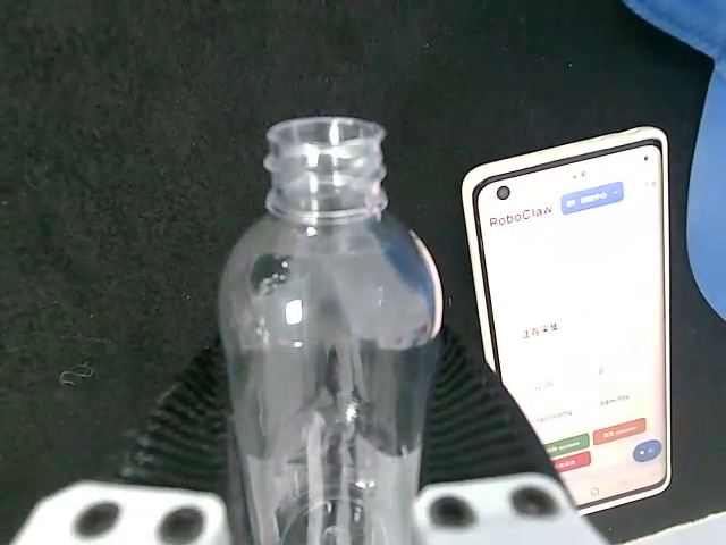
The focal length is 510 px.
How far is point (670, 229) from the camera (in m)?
0.200
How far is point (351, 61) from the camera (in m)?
0.175
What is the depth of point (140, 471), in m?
0.083
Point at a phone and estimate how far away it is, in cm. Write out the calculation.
Pixel: (573, 319)
Opposite edges: (482, 339), (669, 312)
Apparent size = sqrt((669 - 482)**2 + (339 - 312)**2) = 189 px
Real size ~ 7.8 cm
Distance = focal length * real size / apparent size = 510 * 7.8 / 189 = 21.0 cm
